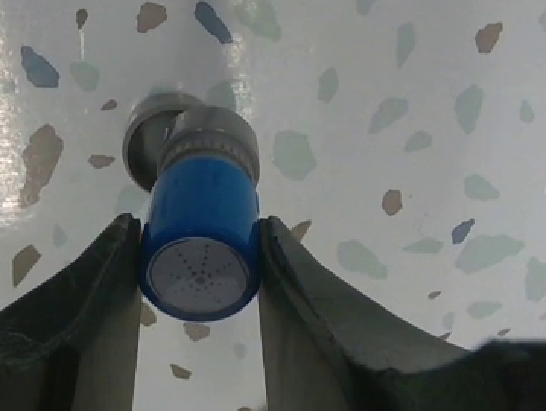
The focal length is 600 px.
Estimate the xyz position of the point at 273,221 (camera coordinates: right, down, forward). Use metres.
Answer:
(0.000, 0.003, 0.139)

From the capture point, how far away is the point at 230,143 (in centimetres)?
15.9

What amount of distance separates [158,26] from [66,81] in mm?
35

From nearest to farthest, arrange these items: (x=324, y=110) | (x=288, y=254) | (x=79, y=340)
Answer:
(x=79, y=340) < (x=288, y=254) < (x=324, y=110)

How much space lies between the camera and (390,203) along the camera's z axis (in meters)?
0.23

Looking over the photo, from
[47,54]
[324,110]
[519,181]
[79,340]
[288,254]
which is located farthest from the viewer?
[519,181]

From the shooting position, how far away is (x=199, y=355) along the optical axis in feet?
0.79

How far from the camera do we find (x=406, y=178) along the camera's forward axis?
225 mm

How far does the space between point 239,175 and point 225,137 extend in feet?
0.05

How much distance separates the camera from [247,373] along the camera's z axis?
250 millimetres

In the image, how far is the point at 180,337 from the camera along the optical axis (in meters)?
0.24

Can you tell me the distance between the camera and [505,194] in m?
0.23

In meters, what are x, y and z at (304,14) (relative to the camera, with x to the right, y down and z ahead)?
(0.010, -0.062, 0.192)

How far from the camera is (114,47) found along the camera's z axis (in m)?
0.18

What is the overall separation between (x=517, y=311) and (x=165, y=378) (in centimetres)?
14.6

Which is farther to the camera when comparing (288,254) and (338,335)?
(288,254)

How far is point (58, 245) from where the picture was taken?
211 mm

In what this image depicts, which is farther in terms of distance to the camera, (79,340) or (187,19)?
(187,19)

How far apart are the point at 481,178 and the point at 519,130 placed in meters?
0.02

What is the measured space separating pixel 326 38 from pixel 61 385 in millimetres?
157

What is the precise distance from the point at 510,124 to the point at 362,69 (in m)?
0.06

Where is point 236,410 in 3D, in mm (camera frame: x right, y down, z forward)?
(-16, 85, 257)

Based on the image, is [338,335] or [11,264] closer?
[338,335]
